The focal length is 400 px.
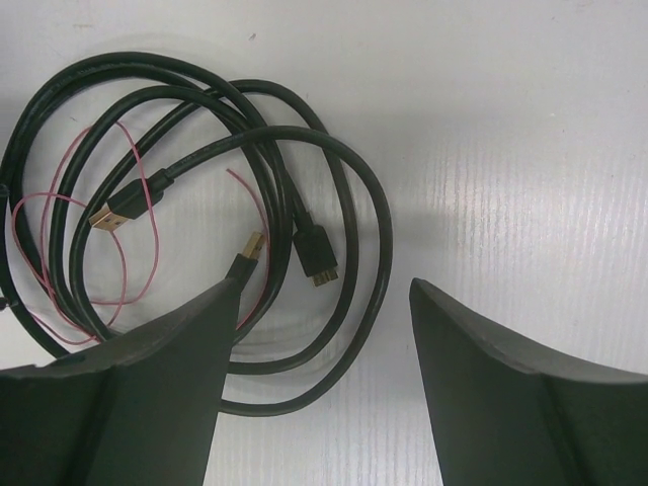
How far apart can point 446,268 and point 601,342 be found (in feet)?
0.24

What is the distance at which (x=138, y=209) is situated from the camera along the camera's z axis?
174mm

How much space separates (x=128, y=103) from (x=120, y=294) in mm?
94

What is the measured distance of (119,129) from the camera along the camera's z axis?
0.631 feet

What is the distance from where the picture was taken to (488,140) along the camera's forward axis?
0.17 m

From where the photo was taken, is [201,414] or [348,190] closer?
[201,414]

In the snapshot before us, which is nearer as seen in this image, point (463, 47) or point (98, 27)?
point (463, 47)

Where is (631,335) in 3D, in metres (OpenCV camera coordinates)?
(0.130, 0.037, 0.166)

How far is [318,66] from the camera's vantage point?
17.4 centimetres

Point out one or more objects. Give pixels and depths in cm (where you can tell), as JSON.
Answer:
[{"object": "red wire", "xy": [48, 195]}, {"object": "dark plug", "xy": [316, 253], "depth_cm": 17.7}]

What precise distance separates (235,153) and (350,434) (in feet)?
0.48

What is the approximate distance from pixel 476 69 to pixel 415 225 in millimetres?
70

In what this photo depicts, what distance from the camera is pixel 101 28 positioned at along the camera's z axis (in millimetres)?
188

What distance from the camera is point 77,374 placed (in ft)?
0.21

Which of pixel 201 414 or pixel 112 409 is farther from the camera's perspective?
pixel 201 414

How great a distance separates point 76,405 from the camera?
0.06 meters

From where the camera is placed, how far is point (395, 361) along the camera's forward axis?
18.4 centimetres

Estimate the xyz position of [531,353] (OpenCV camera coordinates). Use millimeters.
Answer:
(42, 22, 81)
